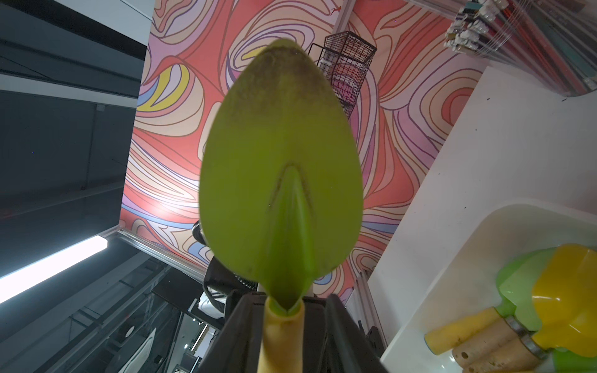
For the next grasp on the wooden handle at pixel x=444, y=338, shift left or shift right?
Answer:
right
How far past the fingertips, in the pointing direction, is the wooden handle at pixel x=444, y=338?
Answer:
110 mm
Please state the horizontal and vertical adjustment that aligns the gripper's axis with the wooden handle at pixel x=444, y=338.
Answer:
right 215 mm / down 216 mm
